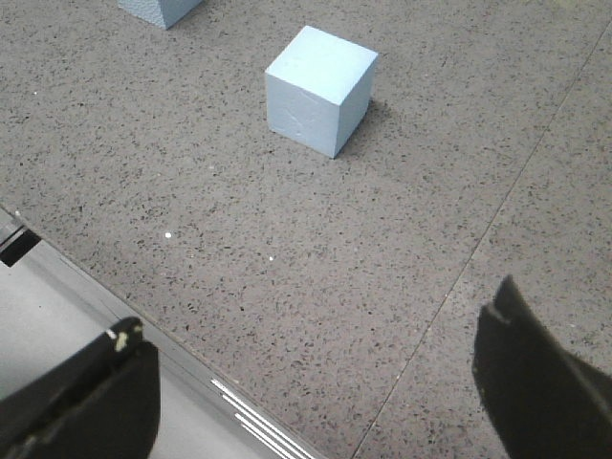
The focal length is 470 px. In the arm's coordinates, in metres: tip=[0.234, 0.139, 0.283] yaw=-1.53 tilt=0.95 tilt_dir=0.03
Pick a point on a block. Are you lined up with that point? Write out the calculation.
Block: at (319, 78)
Spot straight below the gripper: (310, 453)
Gap right in the picture ≈ 0.009 m
Gap up in the picture ≈ 0.222 m
Picture right, in the arm's axes = (cos(yaw), sin(yaw)) = (cos(-1.53), sin(-1.53)) = (0.041, -0.999)
Picture up, in the arm's axes = (-sin(yaw), cos(yaw)) = (0.999, 0.041)
Move = gap right · picture right + gap up · picture up = 0.009 · (0.041, -0.999) + 0.222 · (0.999, 0.041) = (0.222, 0.000) m
Target = tip + move = (0.234, 0.139) + (0.222, 0.000) = (0.456, 0.139) m
Length of the move = √(0.222² + 0.000²) = 0.222 m
Lined up (within 0.02 m)? 0.222 ≥ 0.02, so no
